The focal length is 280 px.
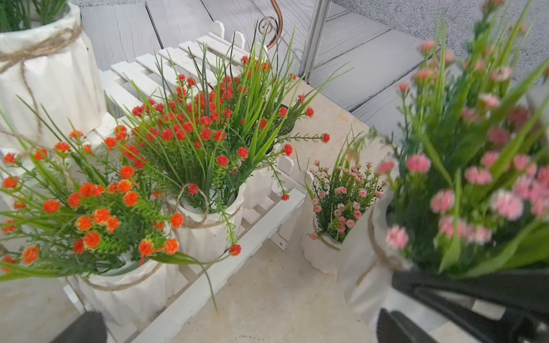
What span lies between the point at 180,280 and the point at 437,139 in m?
0.256

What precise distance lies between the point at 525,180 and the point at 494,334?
9.2cm

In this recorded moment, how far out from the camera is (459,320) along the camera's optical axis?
0.634 feet

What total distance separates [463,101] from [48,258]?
10.41 inches

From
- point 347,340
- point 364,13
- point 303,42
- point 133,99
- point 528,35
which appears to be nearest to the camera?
point 133,99

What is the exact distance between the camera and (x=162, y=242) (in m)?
0.177

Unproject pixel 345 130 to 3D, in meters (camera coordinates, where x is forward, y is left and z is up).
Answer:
(0.768, -0.177, 0.100)

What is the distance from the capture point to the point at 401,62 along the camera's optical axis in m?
0.770

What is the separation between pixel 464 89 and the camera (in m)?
0.174

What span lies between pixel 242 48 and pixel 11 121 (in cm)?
27.0

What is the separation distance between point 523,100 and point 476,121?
0.069ft

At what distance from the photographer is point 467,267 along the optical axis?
174 mm

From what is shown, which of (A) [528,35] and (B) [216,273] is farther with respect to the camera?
(A) [528,35]

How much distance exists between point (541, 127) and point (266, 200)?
280 millimetres

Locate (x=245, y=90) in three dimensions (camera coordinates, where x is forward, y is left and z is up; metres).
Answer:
(0.270, 0.029, 0.073)

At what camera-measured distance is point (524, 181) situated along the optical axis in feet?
0.508

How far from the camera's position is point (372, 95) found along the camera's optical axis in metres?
0.856

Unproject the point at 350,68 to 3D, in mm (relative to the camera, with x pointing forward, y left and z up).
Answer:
(866, -216, 284)

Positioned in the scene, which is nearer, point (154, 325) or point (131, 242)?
point (131, 242)

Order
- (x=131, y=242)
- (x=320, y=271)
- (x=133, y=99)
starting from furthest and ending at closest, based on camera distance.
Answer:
(x=320, y=271)
(x=133, y=99)
(x=131, y=242)

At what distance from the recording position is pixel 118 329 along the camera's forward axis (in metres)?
0.247

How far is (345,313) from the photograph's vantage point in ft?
1.498

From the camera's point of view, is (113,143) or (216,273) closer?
(113,143)
